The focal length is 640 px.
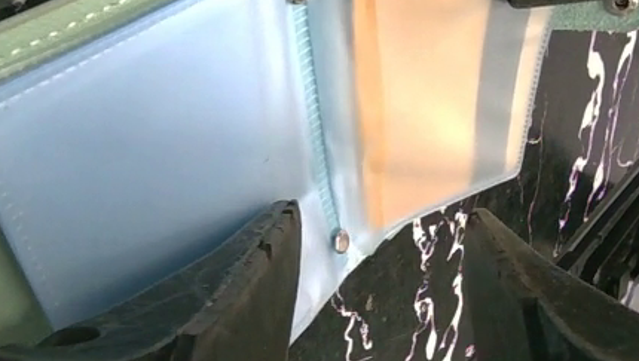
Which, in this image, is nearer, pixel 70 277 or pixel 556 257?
pixel 70 277

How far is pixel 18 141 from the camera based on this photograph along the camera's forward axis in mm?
99

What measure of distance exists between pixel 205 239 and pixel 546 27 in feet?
0.33

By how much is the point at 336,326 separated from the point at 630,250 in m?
0.32

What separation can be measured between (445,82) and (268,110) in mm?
50

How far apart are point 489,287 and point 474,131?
0.07 m

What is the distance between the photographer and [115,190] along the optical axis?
115 millimetres

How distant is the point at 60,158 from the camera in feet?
0.35

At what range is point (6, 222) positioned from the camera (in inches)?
4.05

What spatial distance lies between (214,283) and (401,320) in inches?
5.49

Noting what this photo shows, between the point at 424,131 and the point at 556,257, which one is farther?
the point at 556,257

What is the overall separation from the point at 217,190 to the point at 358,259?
62 mm

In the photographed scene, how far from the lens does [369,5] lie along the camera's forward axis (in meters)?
0.14

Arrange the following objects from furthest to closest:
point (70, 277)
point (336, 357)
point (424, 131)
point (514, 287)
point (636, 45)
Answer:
point (636, 45), point (336, 357), point (424, 131), point (70, 277), point (514, 287)

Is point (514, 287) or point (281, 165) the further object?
point (281, 165)

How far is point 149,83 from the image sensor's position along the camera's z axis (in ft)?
0.37

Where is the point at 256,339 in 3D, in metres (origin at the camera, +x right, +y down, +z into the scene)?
(-0.010, 0.027, 0.112)

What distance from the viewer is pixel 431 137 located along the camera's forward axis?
6.63 inches

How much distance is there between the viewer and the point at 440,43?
0.501 feet

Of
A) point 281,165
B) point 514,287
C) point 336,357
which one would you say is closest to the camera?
point 514,287

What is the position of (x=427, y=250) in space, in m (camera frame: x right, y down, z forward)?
(0.038, 0.024, 0.222)

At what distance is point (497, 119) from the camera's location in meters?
0.17

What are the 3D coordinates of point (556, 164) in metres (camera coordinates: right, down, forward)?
(0.111, -0.008, 0.292)
